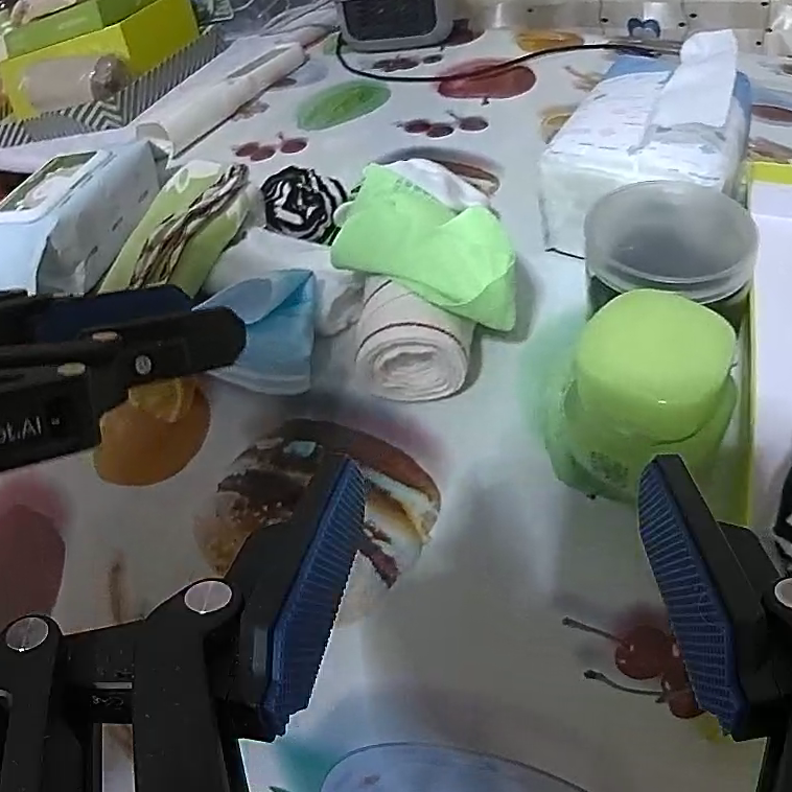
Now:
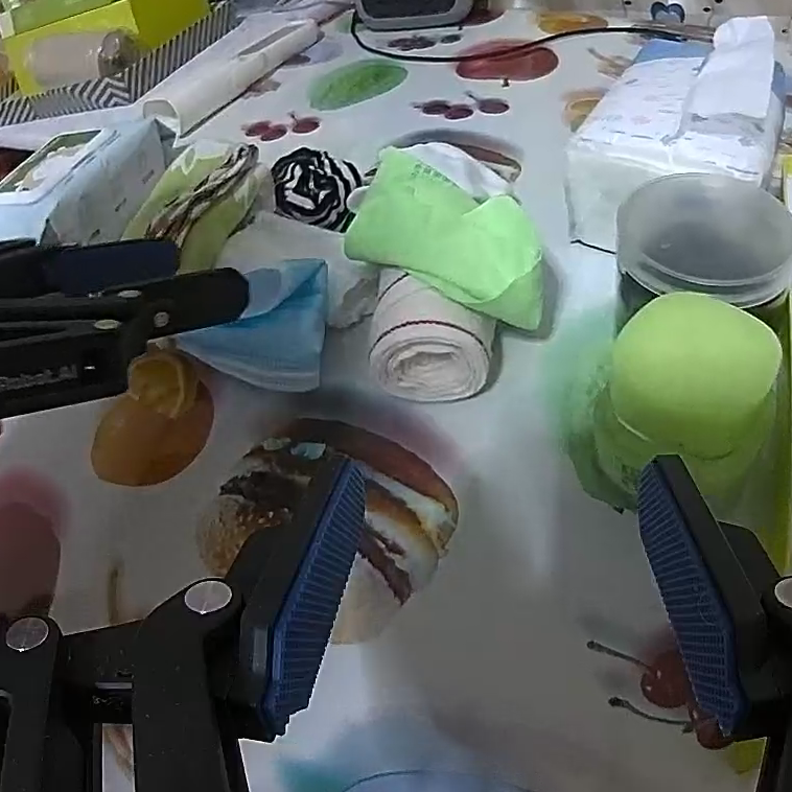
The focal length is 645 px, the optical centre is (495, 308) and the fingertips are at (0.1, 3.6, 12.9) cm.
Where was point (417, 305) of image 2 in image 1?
[399, 309]
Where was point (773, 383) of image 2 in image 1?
[732, 373]
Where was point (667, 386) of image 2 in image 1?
[629, 377]
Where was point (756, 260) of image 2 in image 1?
[716, 259]
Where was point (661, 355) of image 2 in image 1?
[624, 350]
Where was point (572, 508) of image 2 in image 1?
[547, 496]
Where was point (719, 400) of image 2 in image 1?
[679, 390]
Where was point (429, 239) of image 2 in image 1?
[409, 248]
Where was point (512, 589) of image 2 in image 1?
[492, 572]
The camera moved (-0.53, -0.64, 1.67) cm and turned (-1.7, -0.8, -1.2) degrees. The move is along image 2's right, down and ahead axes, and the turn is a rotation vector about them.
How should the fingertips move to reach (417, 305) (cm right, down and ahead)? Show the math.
Match in image 1: (399, 309)
Lens distortion: small
Corrected for the turn = (399, 309) rotated by (1.7, 0.8, 1.2) degrees = (408, 288)
Shift in y = 288 - 305 = -17 px
Pixels from centre = 288 - 308 = -20 px
Depth = (focal length * move down - pixels from centre * move ahead) / shift = (645 * (-0.64) - (-20) * 1.67) / (-17) = (-412.8 - (-33.4)) / (-17) = -379.4 / (-17) = 22.3 cm
Right of the camera = (x - centre x) * depth / focal length = (417 - 495) * 22.3 / 645 = -2.7 cm
Down from the camera = (y - centre y) * depth / focal length = (305 - 308) * 22.3 / 645 = -0.1 cm
From the fingertips = (right, down, depth) - fingertips = (-2.7, -0.1, 22.3) - (0.1, 3.6, 12.9) = (-2.8, -3.7, 9.4) cm
If I closed now, would that point be between the fingertips? no
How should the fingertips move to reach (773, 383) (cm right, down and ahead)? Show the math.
Match in image 1: (732, 373)
Lens distortion: too large to triangulate
Depth ≈ 16.9 cm
Right of the camera ≈ 7.9 cm
Down from the camera ≈ 2.1 cm
From the fingertips = (right, down, depth) - fingertips = (7.9, 2.1, 16.9) - (0.1, 3.6, 12.9) = (7.8, -1.5, 4.0) cm
If I closed now, would that point be between the fingertips? no
